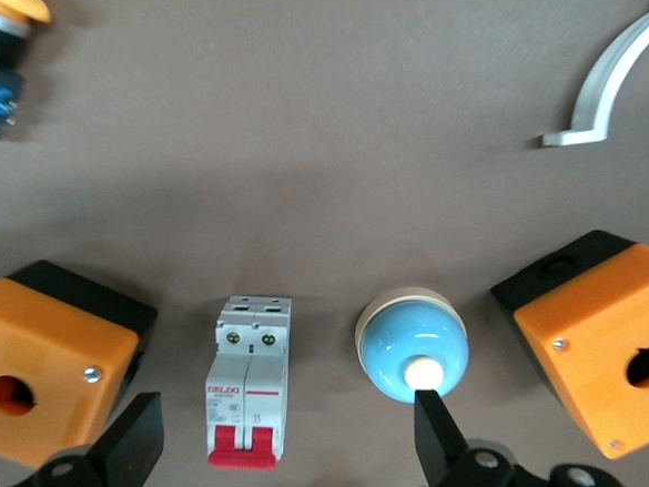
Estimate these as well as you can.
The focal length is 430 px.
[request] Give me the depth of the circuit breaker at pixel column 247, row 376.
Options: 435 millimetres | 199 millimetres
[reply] 199 millimetres
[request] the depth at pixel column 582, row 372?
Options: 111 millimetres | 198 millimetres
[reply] 198 millimetres
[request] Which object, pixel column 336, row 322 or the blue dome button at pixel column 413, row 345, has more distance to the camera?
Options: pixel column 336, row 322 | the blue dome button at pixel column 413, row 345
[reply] pixel column 336, row 322
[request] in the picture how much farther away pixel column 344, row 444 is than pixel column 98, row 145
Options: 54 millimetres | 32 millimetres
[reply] 54 millimetres
